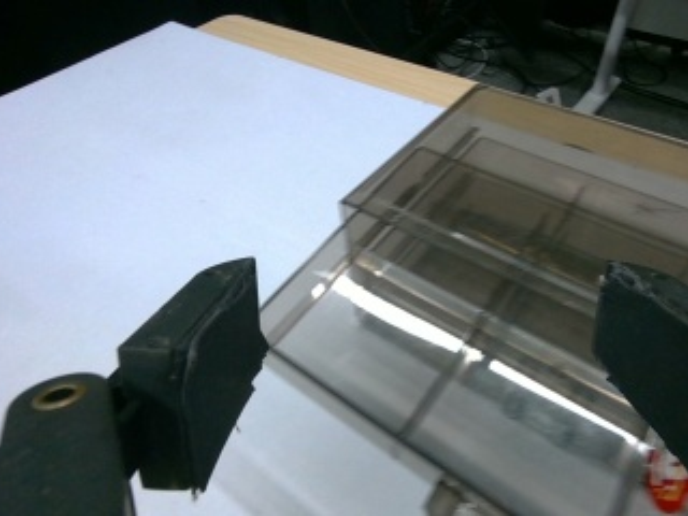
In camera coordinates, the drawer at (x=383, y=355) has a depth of 279 mm.
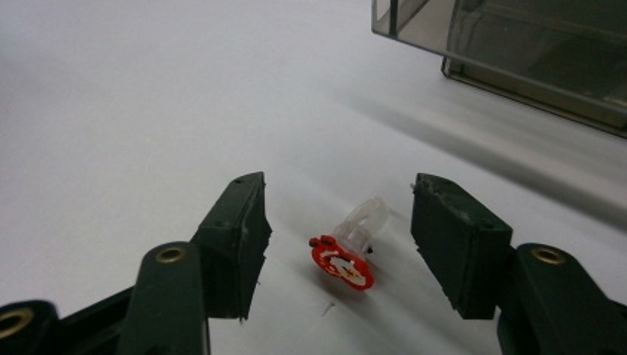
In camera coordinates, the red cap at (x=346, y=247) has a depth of 106 mm.
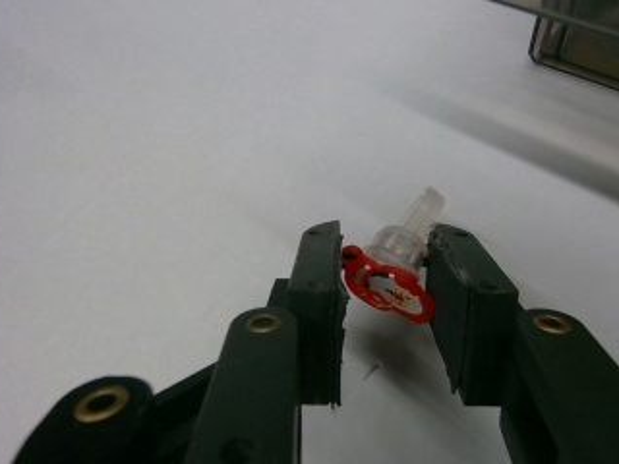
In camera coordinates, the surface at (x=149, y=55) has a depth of 216 mm.
